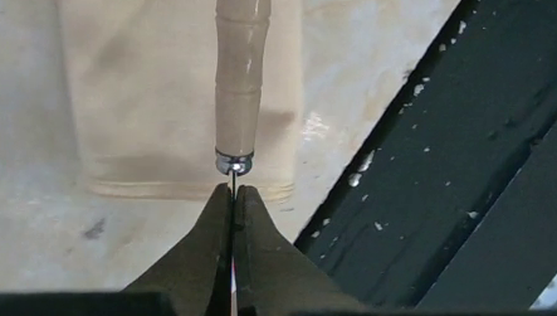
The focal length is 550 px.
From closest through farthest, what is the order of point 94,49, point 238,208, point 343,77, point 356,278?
point 238,208 → point 94,49 → point 343,77 → point 356,278

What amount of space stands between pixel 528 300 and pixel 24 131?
9.50 inches

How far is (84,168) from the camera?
194 millimetres

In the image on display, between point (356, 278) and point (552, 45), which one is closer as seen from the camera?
point (552, 45)

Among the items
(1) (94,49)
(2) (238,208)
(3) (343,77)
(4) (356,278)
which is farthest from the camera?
(4) (356,278)

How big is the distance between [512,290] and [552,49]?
0.11 m

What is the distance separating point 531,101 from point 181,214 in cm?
15.6

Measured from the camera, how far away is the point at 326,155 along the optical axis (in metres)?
0.23

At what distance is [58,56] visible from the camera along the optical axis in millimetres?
195

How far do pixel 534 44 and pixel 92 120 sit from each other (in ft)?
0.59

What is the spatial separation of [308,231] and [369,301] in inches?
1.90

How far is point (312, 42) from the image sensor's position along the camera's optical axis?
213mm

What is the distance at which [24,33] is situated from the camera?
19.0 centimetres

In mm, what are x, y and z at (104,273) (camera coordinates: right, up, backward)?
(-75, -50, -230)

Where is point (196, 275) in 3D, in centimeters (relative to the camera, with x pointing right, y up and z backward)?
(-1.3, -1.8, -8.6)

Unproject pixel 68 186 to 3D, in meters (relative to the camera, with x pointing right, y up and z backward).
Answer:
(-0.085, -0.012, -0.214)

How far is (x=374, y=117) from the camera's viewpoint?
0.755 feet

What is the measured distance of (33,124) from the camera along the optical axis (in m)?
0.20

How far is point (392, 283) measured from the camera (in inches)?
10.20

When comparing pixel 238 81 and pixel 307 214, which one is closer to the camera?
pixel 238 81

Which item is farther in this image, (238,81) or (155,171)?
(155,171)

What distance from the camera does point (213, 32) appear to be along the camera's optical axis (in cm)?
18.7

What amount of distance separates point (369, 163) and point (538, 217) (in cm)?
8.6
